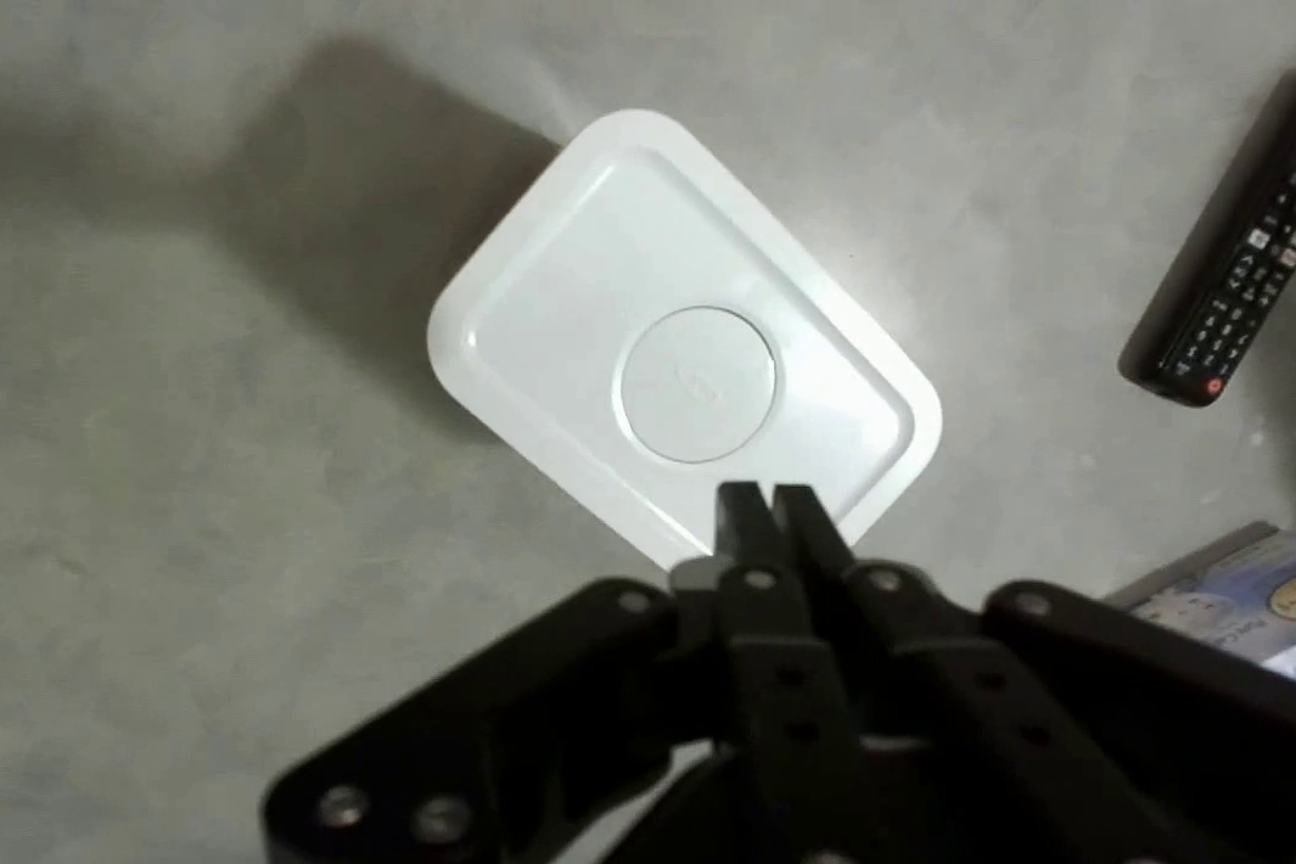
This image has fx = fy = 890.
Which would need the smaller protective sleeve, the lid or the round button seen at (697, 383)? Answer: the round button
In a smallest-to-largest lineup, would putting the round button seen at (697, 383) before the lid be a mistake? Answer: no
